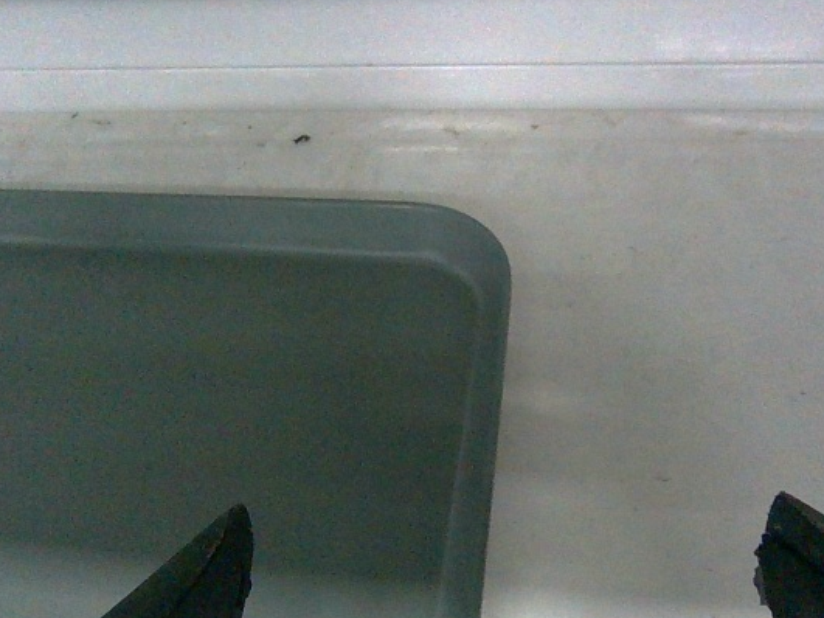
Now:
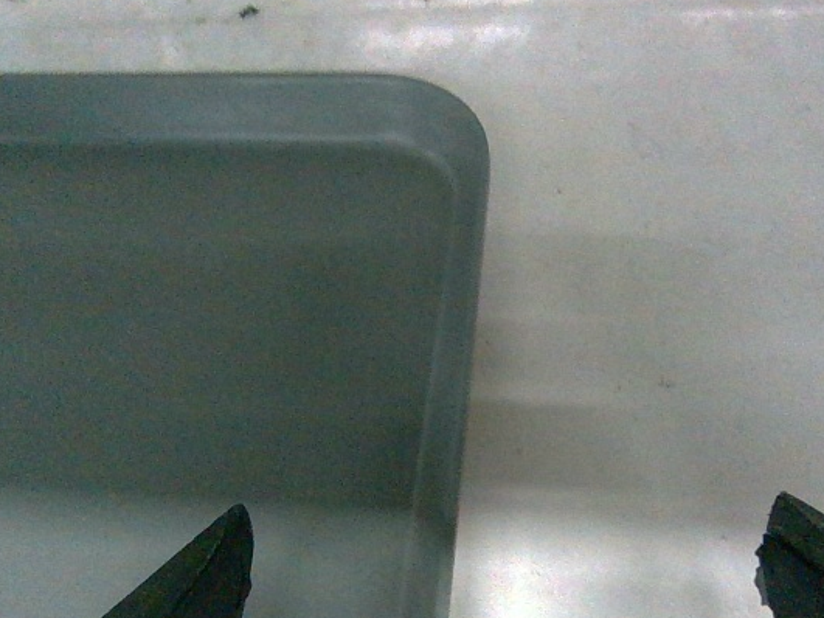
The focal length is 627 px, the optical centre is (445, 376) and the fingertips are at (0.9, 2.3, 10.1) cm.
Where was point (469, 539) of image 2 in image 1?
[492, 612]
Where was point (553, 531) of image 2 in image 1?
[564, 609]
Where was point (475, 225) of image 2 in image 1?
[497, 334]
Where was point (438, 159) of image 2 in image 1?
[464, 275]
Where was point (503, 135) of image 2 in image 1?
[522, 255]
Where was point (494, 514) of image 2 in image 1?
[512, 591]
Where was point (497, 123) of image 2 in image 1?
[516, 244]
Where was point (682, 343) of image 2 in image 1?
[676, 443]
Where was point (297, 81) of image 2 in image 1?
[344, 205]
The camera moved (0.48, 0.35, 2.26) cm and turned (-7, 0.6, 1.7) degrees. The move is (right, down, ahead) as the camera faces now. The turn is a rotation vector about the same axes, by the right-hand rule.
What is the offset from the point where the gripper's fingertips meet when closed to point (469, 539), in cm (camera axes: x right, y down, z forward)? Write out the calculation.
In image 1: (492, 612)
Lens distortion: small, but there's too little parallax to triangulate reliably
Depth: about 12.5 cm
Right of the camera = (x - centre x) * depth / focal length = (469 - 445) * 12.5 / 627 = 0.5 cm
Down from the camera = (y - centre y) * depth / focal length = (539 - 376) * 12.5 / 627 = 3.2 cm
Offset = (right, down, depth) - fingertips = (0.5, 3.2, 12.5) - (0.9, 2.3, 10.1) = (-0.4, 0.9, 2.4) cm
Between the fingers? no
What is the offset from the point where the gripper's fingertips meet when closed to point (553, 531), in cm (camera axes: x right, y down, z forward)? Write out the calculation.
In image 1: (564, 609)
Lens distortion: small, but there's too little parallax to triangulate reliably
Depth: about 12.6 cm
Right of the camera = (x - centre x) * depth / focal length = (553 - 445) * 12.6 / 627 = 2.2 cm
Down from the camera = (y - centre y) * depth / focal length = (531 - 376) * 12.6 / 627 = 3.1 cm
Offset = (right, down, depth) - fingertips = (2.2, 3.1, 12.6) - (0.9, 2.3, 10.1) = (1.3, 0.8, 2.5) cm
Between the fingers? no
